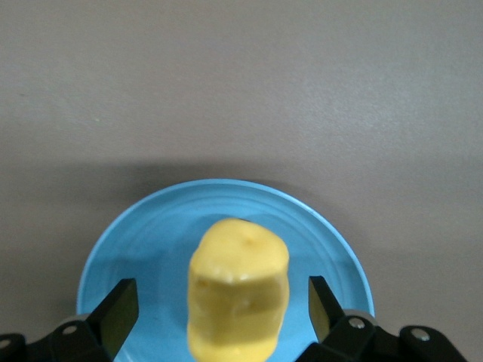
If I want the fingers aimed exactly at the blue plate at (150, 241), how do I shift them without going forward, in cm? Reply in plain English. Before approaching the blue plate, the arm must first move 5.3 cm left and 1.4 cm up.
Determine if the end effector, advanced 7 cm along its pointing direction, would still be short of the blue plate. no
Sideways move to line up with the potato, please. Answer in cm. Reply in plain English. The side offset from the fingertips to the potato works out to 0.9 cm right.
